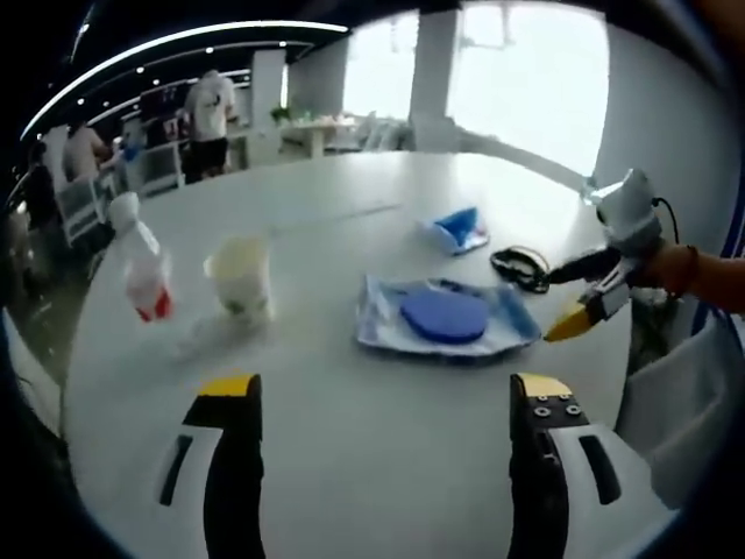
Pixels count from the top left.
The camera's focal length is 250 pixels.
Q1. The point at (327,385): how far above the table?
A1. Its height is 0.0 centimeters.

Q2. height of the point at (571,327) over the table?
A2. It's 7.7 centimeters up.

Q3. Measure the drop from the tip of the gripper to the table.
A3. I'd estimate 9.0 centimeters.

